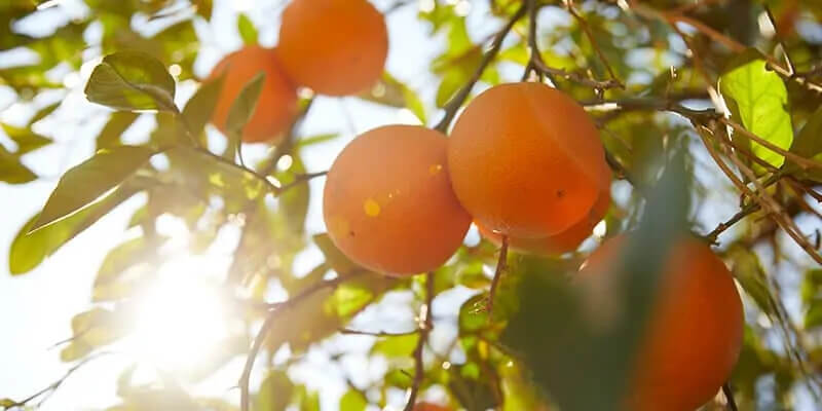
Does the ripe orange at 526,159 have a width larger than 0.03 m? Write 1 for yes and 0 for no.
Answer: 1
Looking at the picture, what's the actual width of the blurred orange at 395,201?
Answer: 0.070 m.
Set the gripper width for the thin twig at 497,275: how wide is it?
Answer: 0.003 m.
